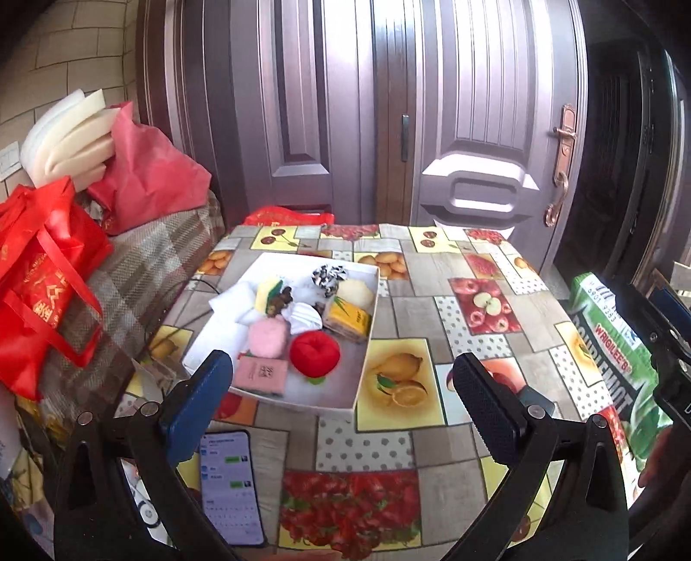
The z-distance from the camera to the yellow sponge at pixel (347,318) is 39.7 centimeters.
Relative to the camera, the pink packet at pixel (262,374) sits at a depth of 33.4 centimeters.
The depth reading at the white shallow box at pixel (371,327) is 39.8 centimeters.
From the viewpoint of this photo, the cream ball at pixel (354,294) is 47.3 centimeters away.
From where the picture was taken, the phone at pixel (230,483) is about 22.9 centimeters away.
